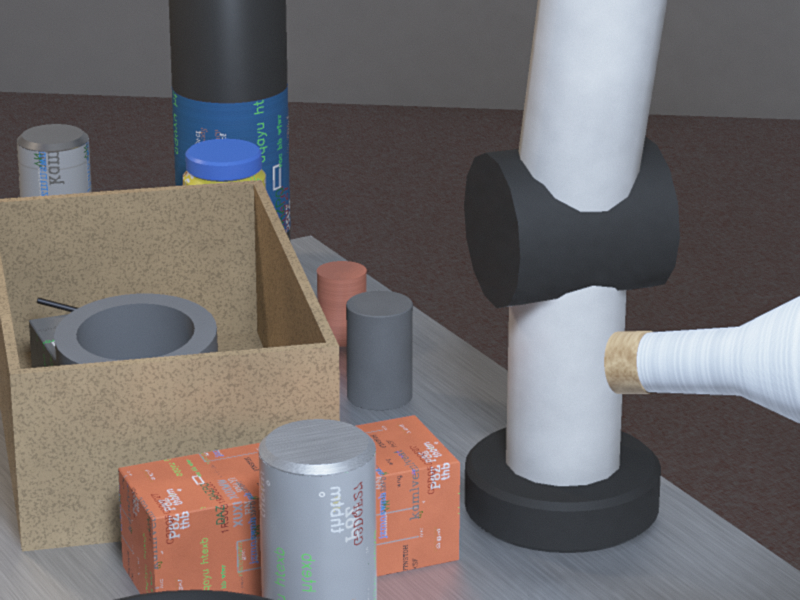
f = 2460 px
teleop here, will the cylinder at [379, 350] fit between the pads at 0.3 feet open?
yes
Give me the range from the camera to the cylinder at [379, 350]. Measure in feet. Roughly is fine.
6
